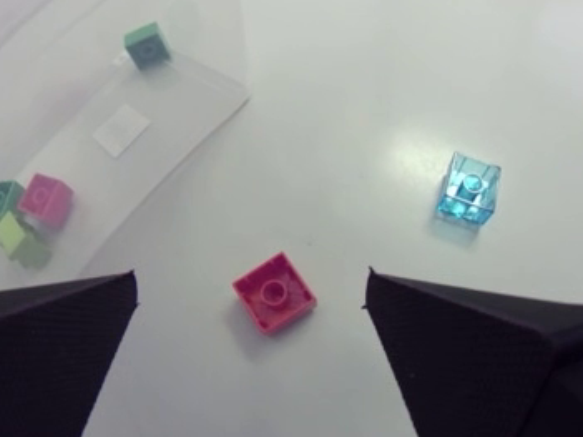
As seen in the photo, which lies farther from the camera: the spot at pixel (504, 72) or the red brick seen at (273, 291)? Answer: The spot at pixel (504, 72).
How much distance lies between the cyan brick seen at (467, 186) and the spot at pixel (233, 384), point to point? Answer: 17.0 cm.
How far is the cyan brick seen at (467, 186) from where the picture was taken? Answer: 20.0 cm.
